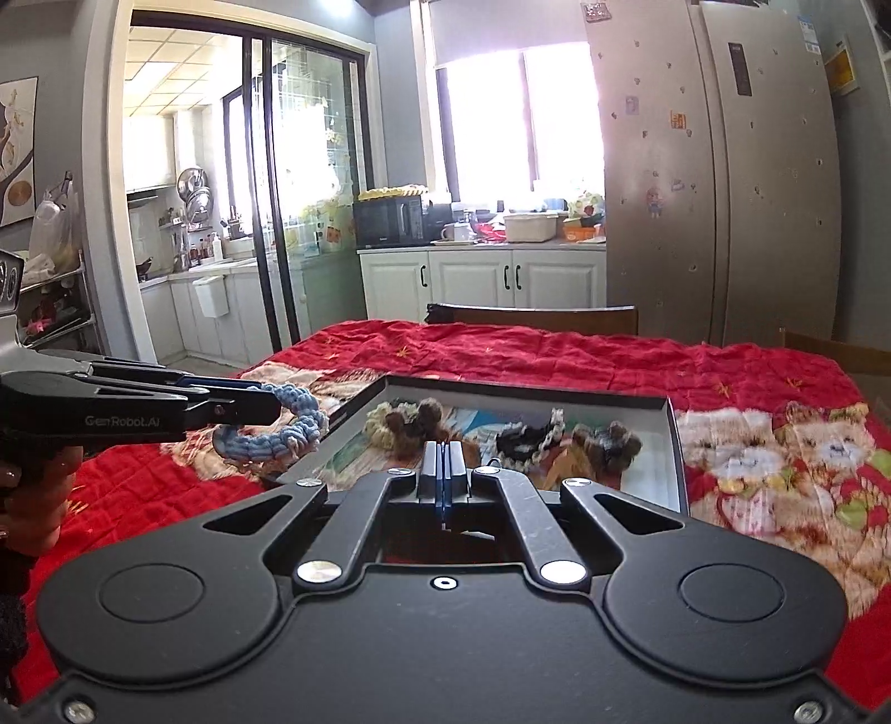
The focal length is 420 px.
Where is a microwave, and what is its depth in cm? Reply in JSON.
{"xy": [397, 222], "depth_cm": 211.9}
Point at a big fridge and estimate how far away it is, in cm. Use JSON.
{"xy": [719, 126], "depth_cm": 98.7}
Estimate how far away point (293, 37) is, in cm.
164.8
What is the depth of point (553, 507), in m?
0.087
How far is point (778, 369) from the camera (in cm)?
44.5
